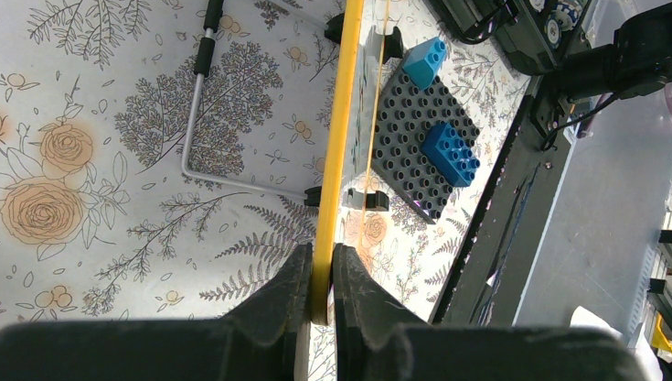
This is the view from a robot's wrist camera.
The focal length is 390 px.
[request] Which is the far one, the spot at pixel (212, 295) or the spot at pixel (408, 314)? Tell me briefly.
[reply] The spot at pixel (212, 295) is farther.
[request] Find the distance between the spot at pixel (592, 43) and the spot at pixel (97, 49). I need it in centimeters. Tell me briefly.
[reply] It's about 69.9cm.
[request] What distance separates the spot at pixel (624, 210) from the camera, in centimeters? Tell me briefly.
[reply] Its depth is about 69.2cm.
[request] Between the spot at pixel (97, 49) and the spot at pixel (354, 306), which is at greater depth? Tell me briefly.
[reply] Looks like the spot at pixel (97, 49).
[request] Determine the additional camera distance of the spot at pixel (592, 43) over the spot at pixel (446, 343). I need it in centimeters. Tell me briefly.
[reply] Estimated 60.4cm.
